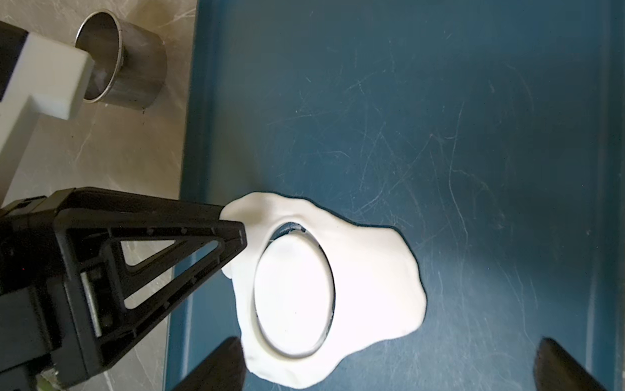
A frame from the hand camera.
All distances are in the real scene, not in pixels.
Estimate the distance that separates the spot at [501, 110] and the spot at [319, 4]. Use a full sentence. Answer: The distance from the spot at [501, 110] to the spot at [319, 4] is 13.3 cm.
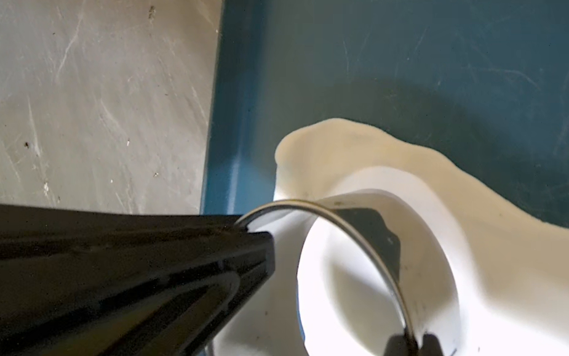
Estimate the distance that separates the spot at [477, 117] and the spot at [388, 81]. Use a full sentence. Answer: The distance from the spot at [477, 117] to the spot at [388, 81] is 3.6 cm.
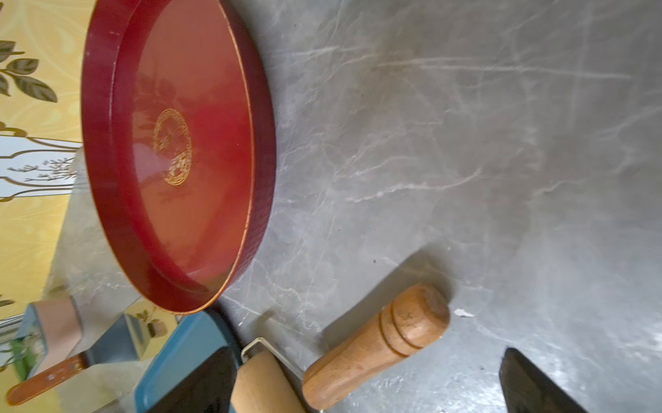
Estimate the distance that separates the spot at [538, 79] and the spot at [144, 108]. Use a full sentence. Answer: The distance from the spot at [538, 79] to the spot at [144, 108] is 37.9 cm.
